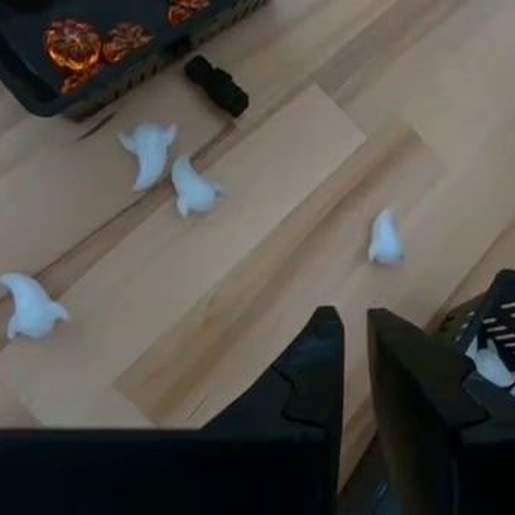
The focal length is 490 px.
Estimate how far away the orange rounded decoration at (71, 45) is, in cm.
21.5
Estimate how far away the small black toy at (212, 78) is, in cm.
24.2
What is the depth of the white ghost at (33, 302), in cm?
20.1
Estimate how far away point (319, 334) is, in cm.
8.9
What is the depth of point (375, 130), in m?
0.268
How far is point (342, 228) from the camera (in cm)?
25.3
